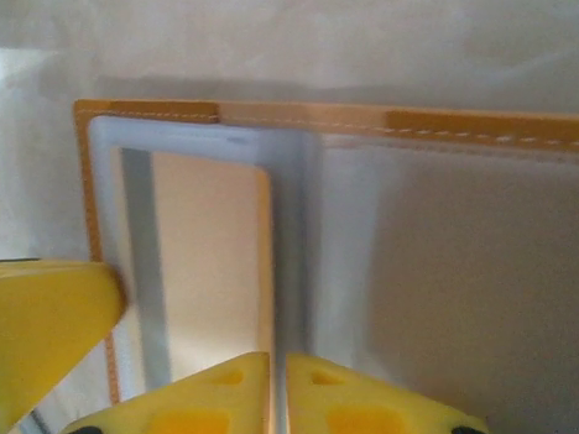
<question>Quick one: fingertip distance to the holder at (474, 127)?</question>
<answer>0.057 m.</answer>
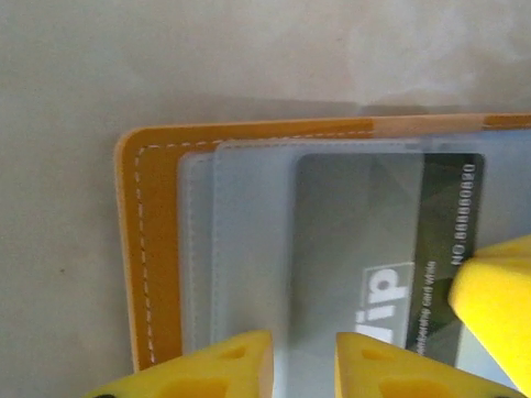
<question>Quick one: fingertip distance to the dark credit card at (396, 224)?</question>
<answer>0.038 m.</answer>
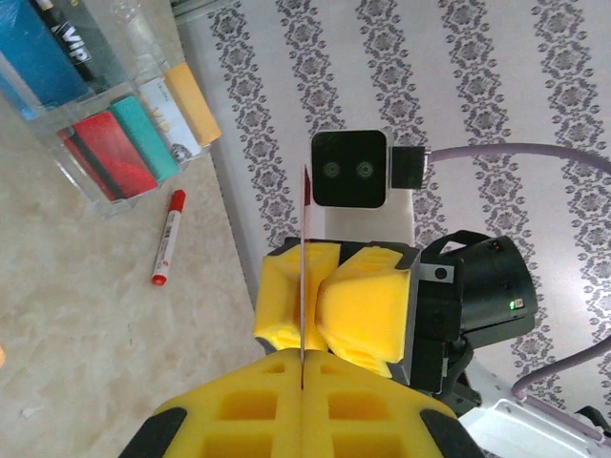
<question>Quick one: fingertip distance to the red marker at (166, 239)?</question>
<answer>0.397 m.</answer>
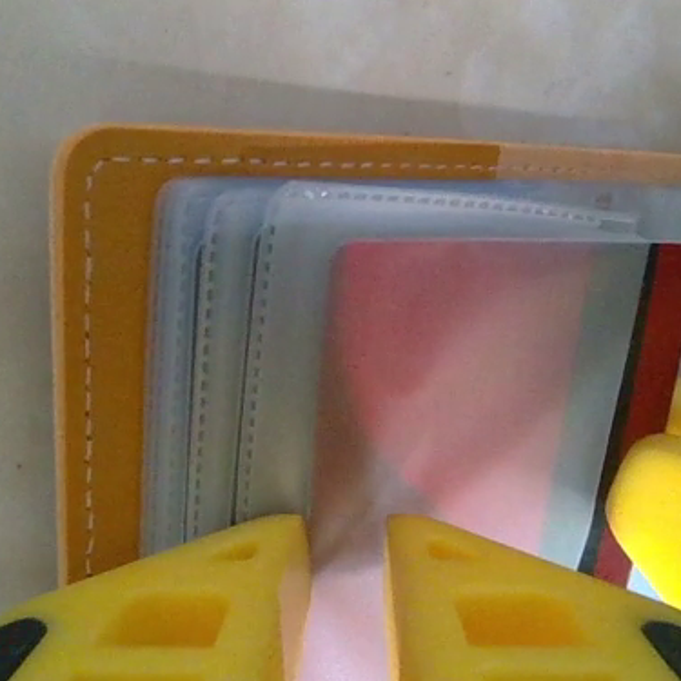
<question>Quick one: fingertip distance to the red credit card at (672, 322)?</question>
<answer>0.056 m.</answer>
